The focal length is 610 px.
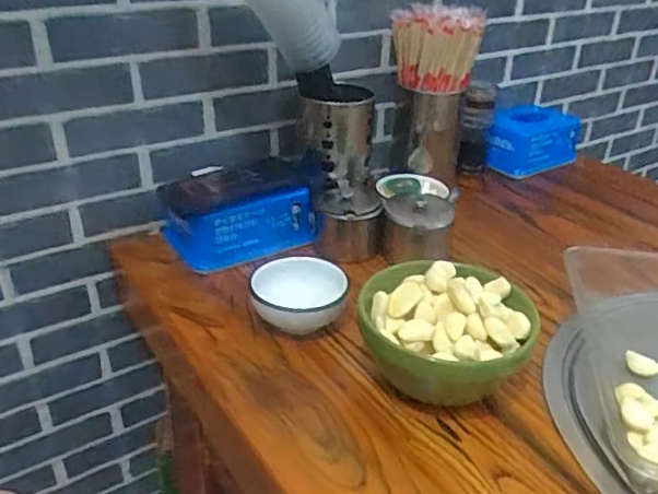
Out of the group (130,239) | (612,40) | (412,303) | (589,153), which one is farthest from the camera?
(589,153)

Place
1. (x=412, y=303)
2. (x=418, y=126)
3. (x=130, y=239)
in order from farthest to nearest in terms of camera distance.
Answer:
(x=418, y=126) → (x=130, y=239) → (x=412, y=303)

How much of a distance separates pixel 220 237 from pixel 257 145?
172 mm

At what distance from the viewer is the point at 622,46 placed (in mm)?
1238

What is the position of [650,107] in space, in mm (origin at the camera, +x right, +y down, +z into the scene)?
(726, -314, 1385)

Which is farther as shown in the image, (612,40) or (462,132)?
(612,40)

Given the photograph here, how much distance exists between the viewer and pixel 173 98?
0.738 metres

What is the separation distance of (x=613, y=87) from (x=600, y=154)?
0.145 meters

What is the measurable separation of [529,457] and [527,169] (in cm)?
60.2

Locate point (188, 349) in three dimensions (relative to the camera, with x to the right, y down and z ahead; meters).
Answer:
(-0.136, 0.099, 0.595)

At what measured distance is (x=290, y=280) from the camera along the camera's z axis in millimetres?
626

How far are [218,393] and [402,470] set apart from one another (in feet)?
0.573

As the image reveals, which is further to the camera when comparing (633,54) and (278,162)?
(633,54)

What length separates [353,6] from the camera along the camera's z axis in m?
0.834

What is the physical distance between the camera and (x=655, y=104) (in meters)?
1.393

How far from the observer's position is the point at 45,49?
63.2cm

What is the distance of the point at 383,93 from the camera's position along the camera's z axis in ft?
2.923

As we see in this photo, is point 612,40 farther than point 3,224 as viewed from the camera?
Yes

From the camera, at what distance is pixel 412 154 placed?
92.8 centimetres

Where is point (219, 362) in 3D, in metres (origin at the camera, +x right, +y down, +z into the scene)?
(-0.102, 0.107, 0.569)

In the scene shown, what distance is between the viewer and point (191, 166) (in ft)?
2.535

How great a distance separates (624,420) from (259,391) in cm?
29.0
